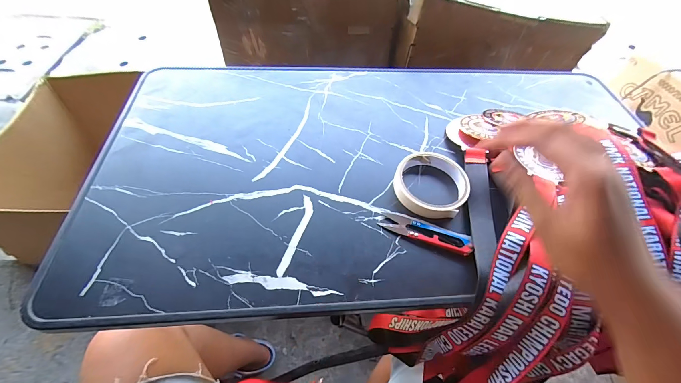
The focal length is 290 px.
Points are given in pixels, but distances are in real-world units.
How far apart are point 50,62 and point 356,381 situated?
2184 millimetres

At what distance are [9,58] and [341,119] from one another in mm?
2174

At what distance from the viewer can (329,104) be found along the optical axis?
45.0 cm

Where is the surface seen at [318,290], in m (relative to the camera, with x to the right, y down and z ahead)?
(-0.021, 0.097, 0.288)

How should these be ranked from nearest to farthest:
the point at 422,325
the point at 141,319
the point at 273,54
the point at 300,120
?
the point at 141,319
the point at 422,325
the point at 300,120
the point at 273,54

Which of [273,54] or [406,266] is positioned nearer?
[406,266]

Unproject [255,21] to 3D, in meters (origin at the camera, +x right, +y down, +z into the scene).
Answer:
(-0.177, -0.354, 0.615)

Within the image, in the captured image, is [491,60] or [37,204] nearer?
[491,60]

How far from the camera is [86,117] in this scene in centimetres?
84.6

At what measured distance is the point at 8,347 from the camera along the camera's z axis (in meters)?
0.66

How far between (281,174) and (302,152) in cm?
4.5

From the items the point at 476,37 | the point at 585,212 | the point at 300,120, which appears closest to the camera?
the point at 585,212

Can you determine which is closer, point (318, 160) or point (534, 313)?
point (534, 313)

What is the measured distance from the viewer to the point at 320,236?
0.32 m

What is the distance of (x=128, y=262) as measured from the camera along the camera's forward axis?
293mm

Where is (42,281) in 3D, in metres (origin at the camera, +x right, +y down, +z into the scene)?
(-0.281, 0.085, 0.278)

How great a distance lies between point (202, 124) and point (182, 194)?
0.381 ft

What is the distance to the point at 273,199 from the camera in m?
0.35

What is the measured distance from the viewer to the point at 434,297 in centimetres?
29.1

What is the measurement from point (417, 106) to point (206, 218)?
0.34 metres

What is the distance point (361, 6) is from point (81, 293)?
2.187ft

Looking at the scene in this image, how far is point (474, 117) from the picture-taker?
0.44 metres

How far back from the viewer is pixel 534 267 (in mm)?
275
